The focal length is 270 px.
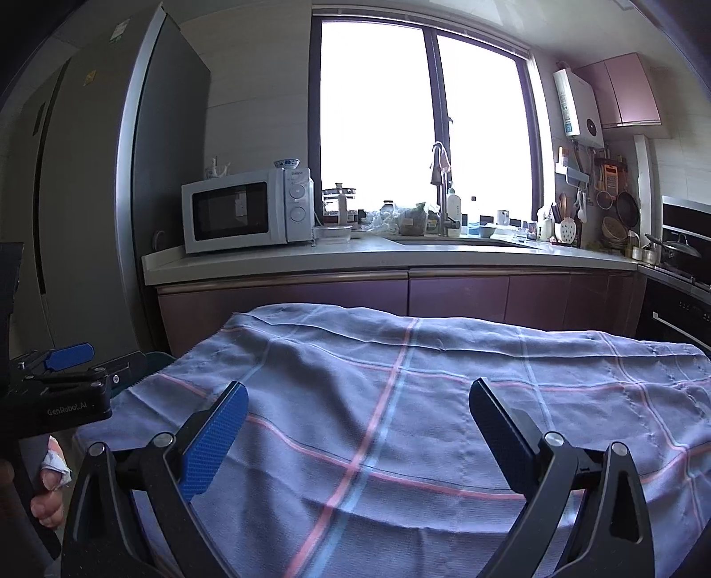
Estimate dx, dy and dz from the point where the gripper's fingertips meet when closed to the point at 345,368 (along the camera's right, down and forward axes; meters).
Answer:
(-0.015, 0.033, 0.174)

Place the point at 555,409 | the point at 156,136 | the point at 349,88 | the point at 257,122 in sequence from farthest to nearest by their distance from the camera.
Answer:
the point at 349,88
the point at 257,122
the point at 156,136
the point at 555,409

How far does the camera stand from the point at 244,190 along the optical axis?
0.756 metres

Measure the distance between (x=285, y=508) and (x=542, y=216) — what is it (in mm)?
1836

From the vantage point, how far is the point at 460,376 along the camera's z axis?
0.959 feet

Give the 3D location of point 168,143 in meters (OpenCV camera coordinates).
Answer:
(-0.668, -0.579, 0.657)

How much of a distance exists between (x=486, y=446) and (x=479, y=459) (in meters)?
0.017

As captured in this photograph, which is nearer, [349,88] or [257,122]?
[257,122]

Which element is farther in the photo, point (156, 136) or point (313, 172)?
point (313, 172)

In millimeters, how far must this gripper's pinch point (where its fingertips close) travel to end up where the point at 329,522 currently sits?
103

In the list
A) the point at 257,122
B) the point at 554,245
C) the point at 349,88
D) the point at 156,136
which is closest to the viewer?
the point at 156,136

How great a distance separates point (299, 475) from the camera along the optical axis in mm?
173

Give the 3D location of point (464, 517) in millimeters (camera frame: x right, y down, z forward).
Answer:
(70, 138, 130)

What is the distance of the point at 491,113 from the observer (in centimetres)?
119.7

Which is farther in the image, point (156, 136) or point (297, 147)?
point (297, 147)

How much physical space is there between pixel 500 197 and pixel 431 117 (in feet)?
2.022

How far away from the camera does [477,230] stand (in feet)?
4.013

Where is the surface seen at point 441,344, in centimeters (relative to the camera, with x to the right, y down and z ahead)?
(11.4, 5.1, 35.7)

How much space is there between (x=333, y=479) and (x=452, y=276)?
65.7cm

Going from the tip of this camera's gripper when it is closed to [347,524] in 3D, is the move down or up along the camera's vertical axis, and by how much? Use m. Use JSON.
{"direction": "down", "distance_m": 0.101}

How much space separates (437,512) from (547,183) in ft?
6.177

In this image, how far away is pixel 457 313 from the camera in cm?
76.4

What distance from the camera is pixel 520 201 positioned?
1.402m

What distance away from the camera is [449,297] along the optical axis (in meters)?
0.745

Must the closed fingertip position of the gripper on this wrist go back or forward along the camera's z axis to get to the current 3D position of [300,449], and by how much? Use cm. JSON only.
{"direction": "forward", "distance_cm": 6.9}

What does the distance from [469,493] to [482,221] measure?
1.357 m

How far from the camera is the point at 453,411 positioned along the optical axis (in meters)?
0.238
